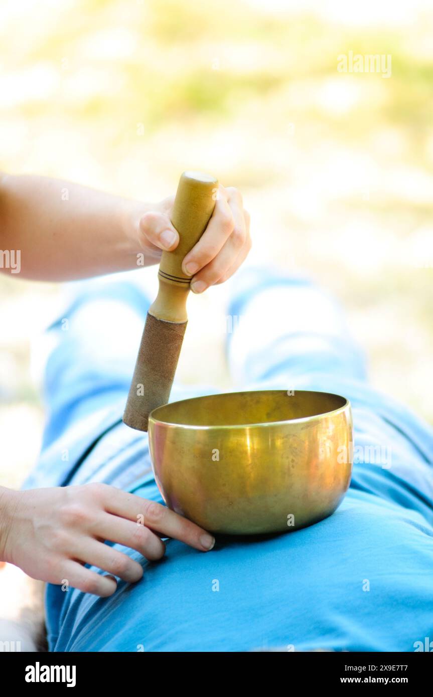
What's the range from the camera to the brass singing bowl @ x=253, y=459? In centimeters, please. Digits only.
86.7
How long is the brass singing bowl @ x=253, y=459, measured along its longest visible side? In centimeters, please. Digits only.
15.0
